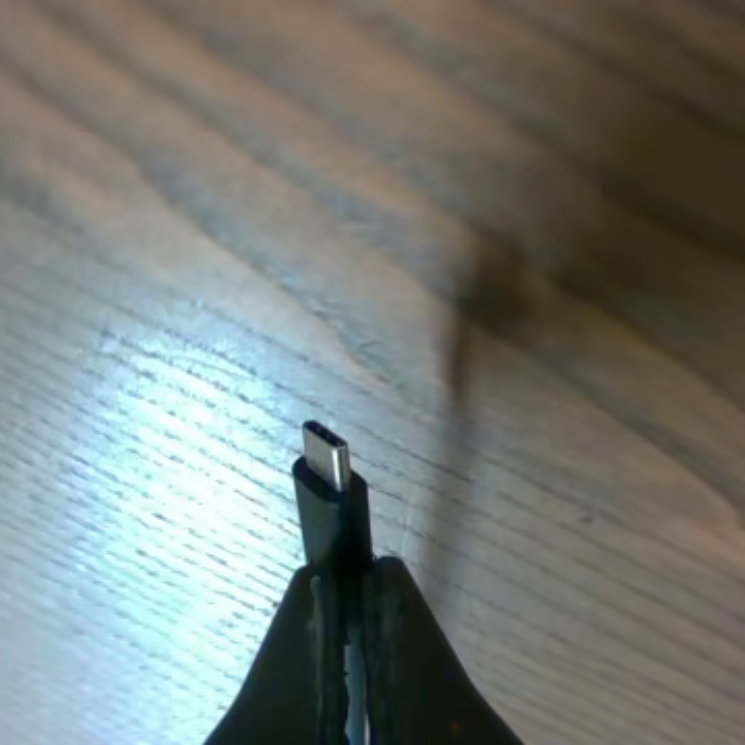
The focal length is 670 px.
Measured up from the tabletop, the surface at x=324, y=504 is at 51 millimeters.
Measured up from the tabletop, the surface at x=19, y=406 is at 0 millimeters.
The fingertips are 50 millimeters off the tabletop.
